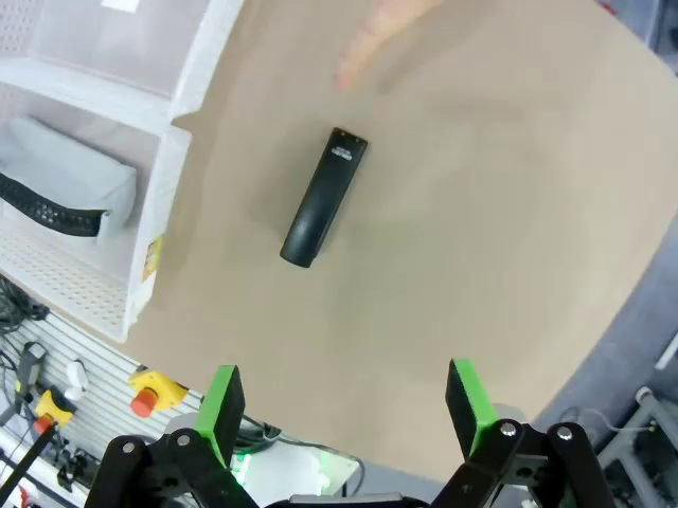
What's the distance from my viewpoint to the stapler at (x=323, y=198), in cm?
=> 29.6 cm.
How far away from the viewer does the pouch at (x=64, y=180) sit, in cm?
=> 31.2 cm.
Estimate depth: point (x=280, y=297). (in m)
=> 0.381 m.
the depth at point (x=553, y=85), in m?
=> 0.286 m.
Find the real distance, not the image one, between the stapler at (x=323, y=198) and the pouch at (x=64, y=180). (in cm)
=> 27.0 cm.
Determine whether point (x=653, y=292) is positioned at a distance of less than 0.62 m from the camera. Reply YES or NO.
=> NO.
